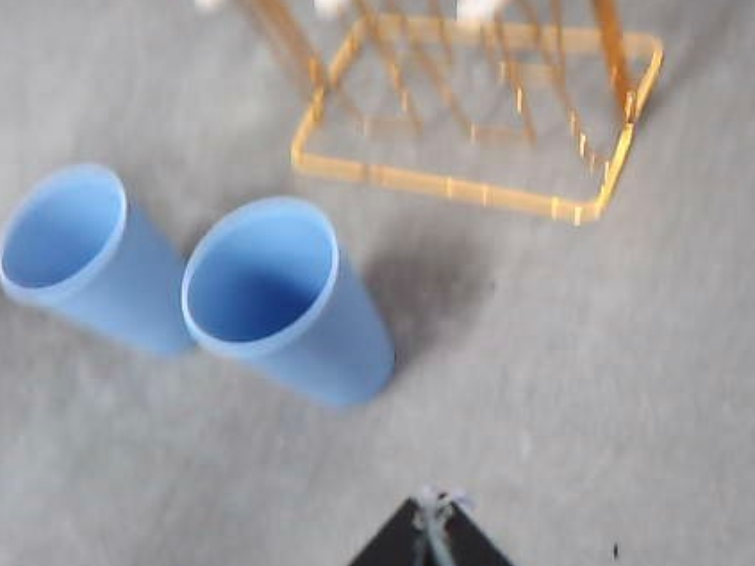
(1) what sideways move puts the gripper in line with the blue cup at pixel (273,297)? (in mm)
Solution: left: 89
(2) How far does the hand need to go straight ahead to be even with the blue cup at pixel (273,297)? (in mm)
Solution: 309
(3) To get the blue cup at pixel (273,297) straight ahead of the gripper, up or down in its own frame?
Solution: down
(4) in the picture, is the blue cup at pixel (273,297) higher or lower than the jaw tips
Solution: higher
